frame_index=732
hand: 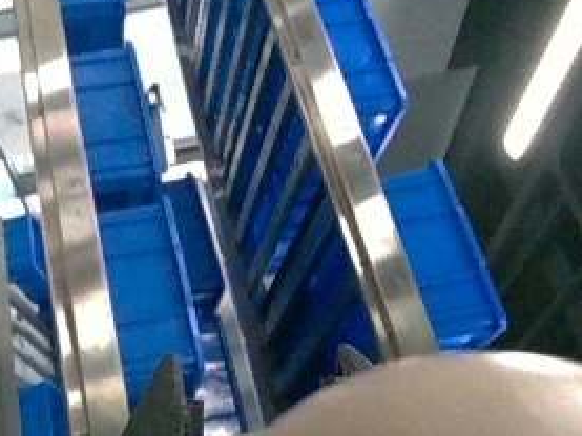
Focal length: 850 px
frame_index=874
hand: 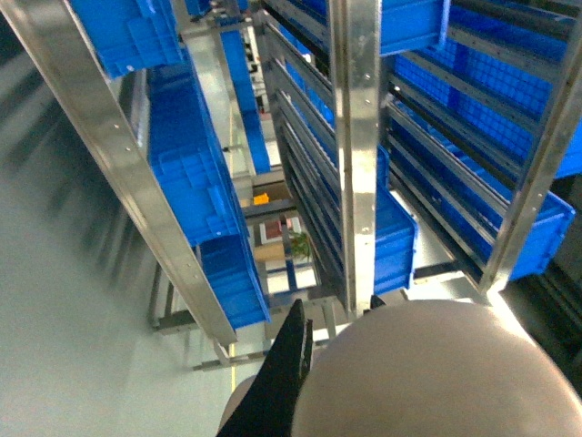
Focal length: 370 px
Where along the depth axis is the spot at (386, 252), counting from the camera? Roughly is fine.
I'd estimate 125 centimeters.
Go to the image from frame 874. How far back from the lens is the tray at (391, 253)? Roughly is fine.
It's 125 centimeters away.
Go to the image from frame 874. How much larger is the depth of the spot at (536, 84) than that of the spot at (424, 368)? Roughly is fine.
Roughly 95 centimeters farther from the camera.
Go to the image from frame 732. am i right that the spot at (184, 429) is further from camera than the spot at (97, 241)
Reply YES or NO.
NO
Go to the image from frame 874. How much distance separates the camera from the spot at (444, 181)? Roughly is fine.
Roughly 160 centimeters from the viewpoint.
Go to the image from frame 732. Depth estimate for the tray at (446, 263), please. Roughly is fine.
I'd say 165 centimeters.
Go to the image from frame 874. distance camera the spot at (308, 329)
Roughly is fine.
Depth: 11 centimeters.
